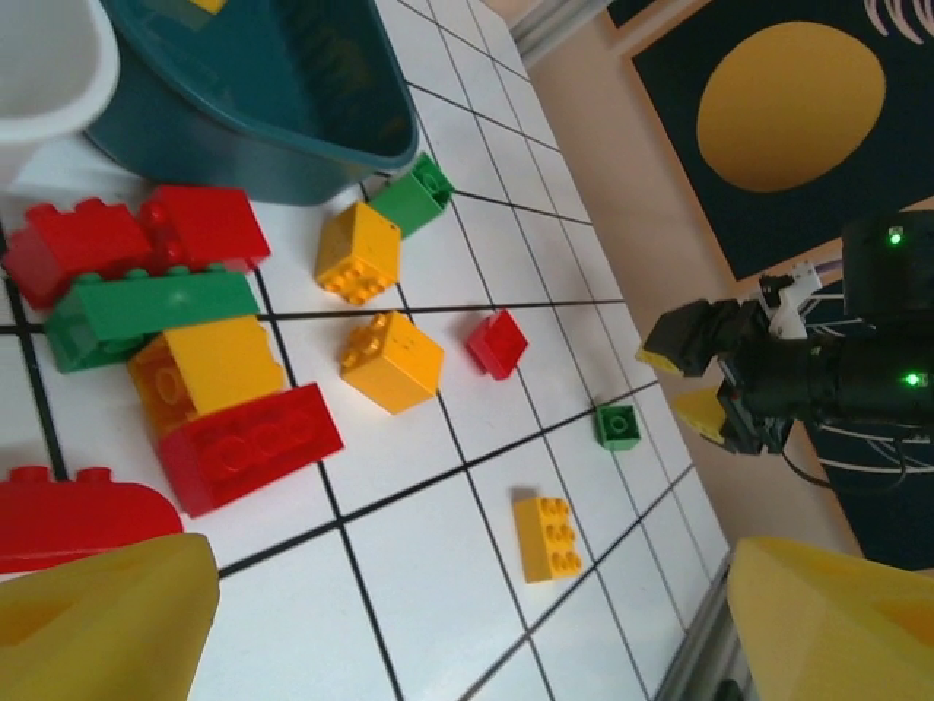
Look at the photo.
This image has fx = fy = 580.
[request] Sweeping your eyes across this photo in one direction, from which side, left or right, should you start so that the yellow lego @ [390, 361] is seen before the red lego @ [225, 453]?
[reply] Right
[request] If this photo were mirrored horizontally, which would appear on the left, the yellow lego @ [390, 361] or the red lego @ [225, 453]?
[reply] The yellow lego
